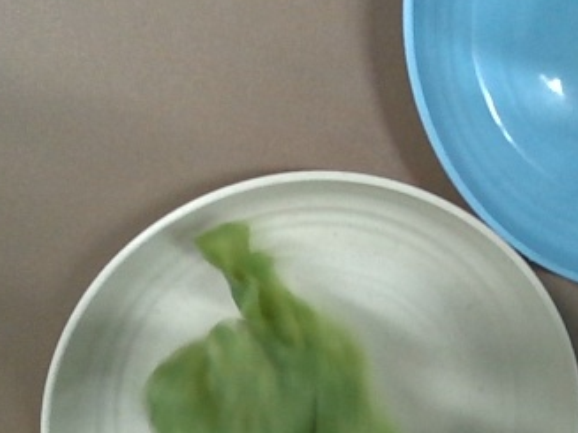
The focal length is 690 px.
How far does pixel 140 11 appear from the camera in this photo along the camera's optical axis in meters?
0.253

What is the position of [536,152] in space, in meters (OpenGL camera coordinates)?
(0.091, 0.023, -0.247)

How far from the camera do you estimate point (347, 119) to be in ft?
0.841

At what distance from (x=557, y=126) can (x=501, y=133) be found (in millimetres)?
23

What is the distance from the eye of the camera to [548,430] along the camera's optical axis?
24.5cm

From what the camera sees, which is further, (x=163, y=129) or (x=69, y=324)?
(x=163, y=129)

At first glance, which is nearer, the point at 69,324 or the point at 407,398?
the point at 69,324

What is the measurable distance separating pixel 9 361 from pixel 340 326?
5.00 inches

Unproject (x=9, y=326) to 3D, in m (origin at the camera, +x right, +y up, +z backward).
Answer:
(-0.105, -0.042, -0.266)

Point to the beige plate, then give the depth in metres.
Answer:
(486, 352), 0.253 metres

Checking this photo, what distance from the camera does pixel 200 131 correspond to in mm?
257

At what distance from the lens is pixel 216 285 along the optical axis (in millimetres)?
252

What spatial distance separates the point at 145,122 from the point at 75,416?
0.356ft

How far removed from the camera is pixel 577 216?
246mm

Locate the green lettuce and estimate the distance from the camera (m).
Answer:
[274, 432], 0.233 m

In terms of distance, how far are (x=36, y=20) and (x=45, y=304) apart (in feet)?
0.336

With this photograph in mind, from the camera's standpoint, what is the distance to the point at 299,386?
238 millimetres

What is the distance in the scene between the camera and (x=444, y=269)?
249 mm
